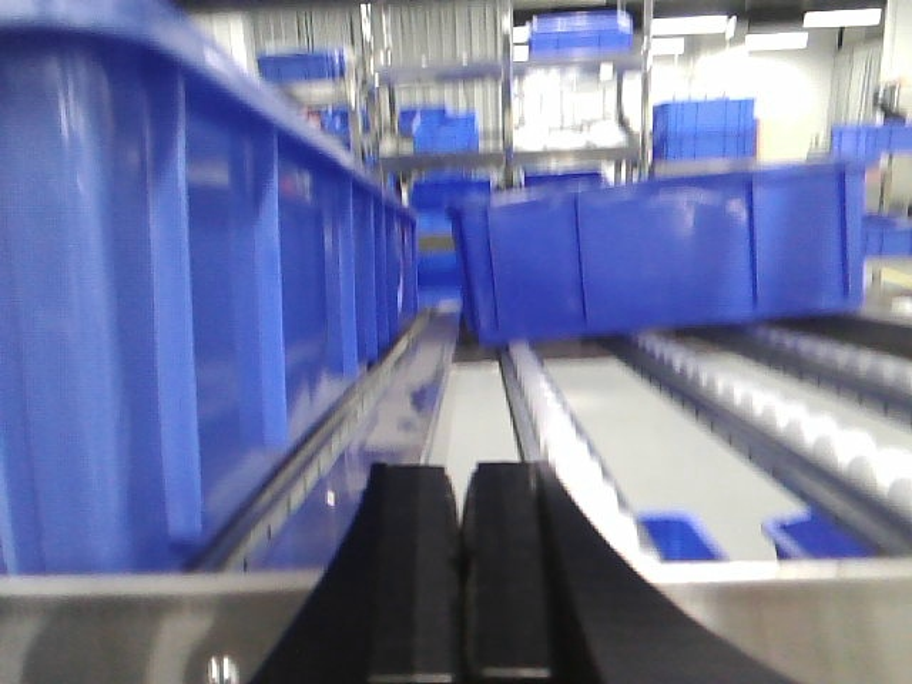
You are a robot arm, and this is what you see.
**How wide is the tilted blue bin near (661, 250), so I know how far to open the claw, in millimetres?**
163mm

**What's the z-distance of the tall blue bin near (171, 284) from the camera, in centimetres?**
21.6cm

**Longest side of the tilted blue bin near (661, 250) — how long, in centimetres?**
43.3cm

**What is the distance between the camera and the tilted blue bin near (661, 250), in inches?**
30.9in

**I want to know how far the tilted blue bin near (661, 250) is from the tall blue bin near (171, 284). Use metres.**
0.654m

